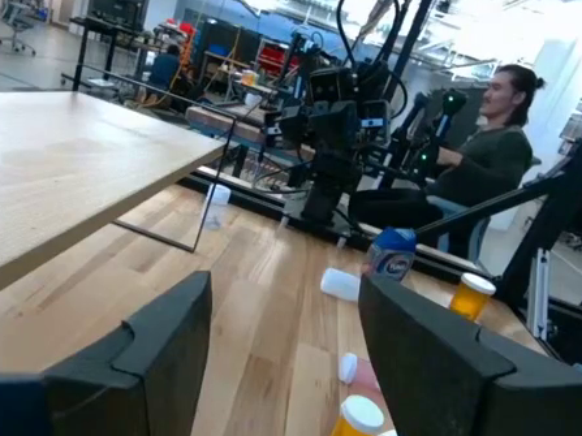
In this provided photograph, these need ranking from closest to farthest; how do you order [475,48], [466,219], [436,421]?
[436,421]
[466,219]
[475,48]

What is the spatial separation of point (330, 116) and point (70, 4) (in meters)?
4.830

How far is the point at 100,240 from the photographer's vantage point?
1.572 feet

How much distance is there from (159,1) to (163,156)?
4284mm

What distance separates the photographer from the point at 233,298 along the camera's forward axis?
46.4 cm

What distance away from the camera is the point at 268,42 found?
12.772ft

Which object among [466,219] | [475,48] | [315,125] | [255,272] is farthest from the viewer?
[475,48]

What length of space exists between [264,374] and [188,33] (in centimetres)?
417.5

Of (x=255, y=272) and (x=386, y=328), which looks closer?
(x=386, y=328)

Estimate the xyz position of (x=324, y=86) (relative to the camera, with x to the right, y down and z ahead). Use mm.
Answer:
(46, -182, 591)

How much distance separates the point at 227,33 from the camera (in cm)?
394.3

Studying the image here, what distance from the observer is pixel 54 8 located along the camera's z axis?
4.166 metres

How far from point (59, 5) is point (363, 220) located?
4850mm

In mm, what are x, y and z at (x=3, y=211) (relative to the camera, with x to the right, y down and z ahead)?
(-129, -3, 178)

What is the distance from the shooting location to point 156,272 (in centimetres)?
46.0

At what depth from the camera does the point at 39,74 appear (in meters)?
4.240

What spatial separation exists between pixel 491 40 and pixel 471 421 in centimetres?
415.8

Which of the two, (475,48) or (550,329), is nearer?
(550,329)

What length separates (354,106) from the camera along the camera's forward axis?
1.922ft

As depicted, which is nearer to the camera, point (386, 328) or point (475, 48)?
point (386, 328)

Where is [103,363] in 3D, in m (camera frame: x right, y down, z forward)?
(-0.027, 0.021, 0.059)

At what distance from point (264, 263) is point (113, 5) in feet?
13.488

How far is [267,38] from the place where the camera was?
3.876 meters
